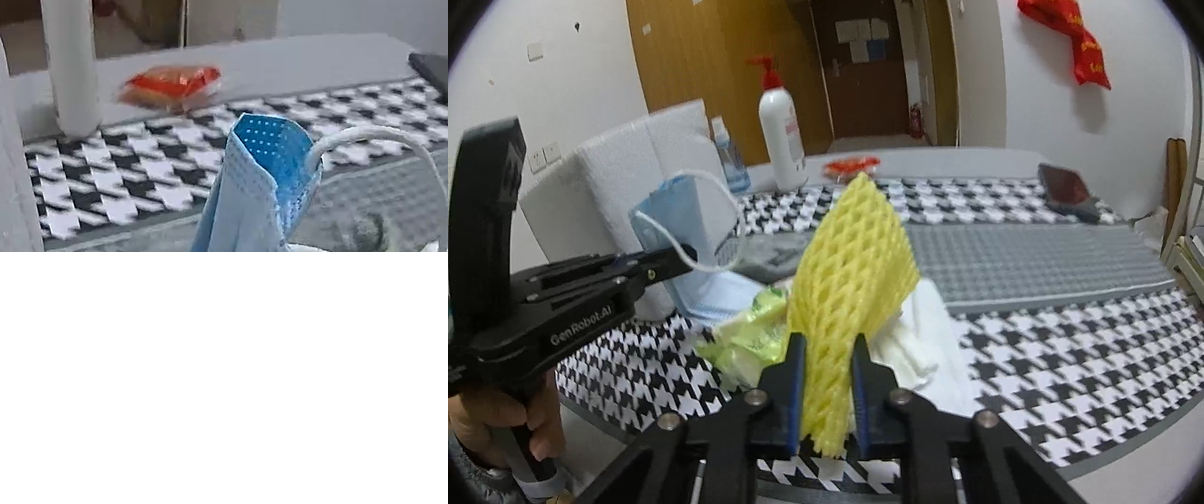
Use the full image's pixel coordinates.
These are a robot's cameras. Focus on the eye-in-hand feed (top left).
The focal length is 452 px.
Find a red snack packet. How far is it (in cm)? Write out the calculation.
Pixel: (175, 82)
Opposite edges: (124, 88), (209, 88)
Size in the image = 209 - 124 = 85 px
Actual size ~ 7.5 cm
Distance = focal length * actual size / size in the image = 452 * 7.5 / 85 = 39.9 cm
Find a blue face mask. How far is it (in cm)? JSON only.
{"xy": [256, 217], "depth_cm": 9.3}
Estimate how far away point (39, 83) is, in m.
0.424
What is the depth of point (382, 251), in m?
0.199
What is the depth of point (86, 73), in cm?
31.2
